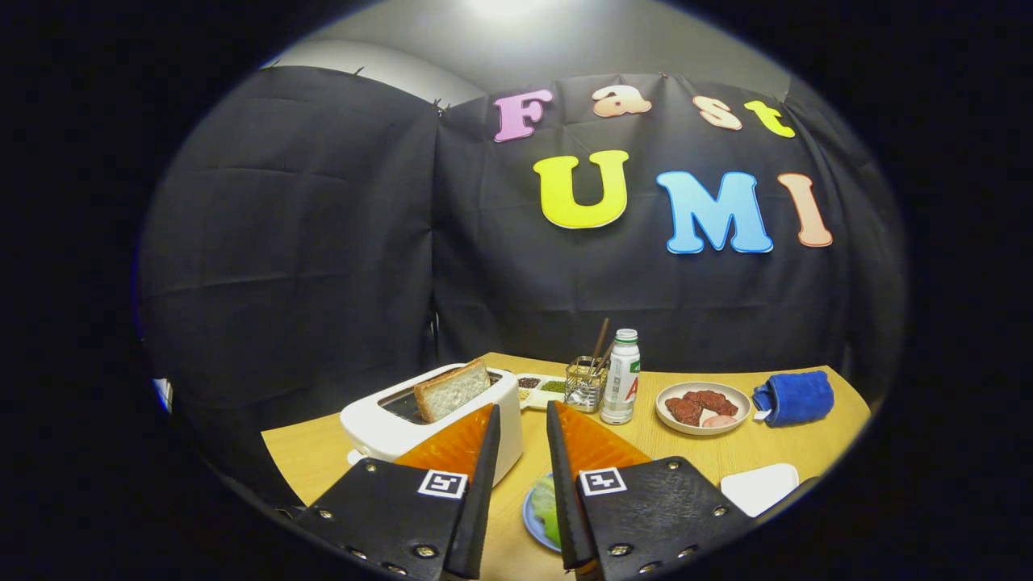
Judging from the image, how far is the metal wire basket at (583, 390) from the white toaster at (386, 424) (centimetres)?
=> 40.6
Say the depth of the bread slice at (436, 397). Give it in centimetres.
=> 25.3
